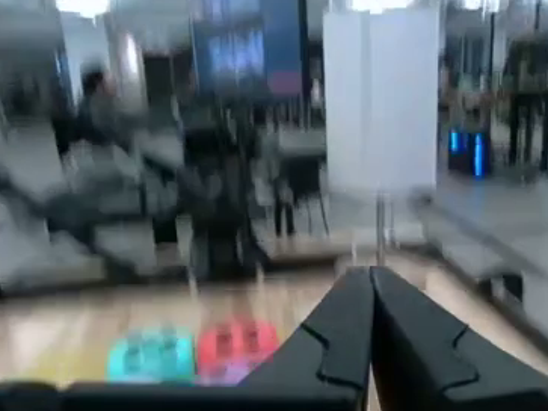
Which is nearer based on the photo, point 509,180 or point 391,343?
point 391,343

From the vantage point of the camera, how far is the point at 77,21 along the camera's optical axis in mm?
3895

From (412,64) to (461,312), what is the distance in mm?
342

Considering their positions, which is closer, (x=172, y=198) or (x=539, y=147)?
(x=172, y=198)

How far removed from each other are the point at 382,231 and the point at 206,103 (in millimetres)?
316

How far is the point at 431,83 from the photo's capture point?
61.3 centimetres

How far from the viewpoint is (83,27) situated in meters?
3.92

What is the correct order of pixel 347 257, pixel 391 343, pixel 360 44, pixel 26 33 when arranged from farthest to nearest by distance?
pixel 26 33, pixel 347 257, pixel 360 44, pixel 391 343

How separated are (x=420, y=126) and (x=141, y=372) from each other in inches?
17.18

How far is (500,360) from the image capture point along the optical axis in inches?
2.42

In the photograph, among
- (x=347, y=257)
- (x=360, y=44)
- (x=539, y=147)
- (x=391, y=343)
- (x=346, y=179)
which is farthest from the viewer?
(x=539, y=147)

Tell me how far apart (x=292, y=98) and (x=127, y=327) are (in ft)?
1.85

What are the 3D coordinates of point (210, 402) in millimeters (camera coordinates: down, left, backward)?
(14, 4, -35)

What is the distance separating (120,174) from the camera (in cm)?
120.0

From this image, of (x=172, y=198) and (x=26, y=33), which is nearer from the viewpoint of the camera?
(x=172, y=198)

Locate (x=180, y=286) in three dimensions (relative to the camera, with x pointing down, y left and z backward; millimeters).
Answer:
(129, 147, -807)

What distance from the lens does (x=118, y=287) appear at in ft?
2.65

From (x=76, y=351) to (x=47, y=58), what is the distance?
3882 mm

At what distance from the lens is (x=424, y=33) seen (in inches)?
23.41

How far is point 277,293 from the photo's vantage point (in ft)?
2.50

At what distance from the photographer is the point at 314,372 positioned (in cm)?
6.1

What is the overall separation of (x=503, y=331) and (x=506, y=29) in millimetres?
4609

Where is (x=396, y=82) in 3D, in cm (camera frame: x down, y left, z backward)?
(-15.5, -15.4, -60.5)
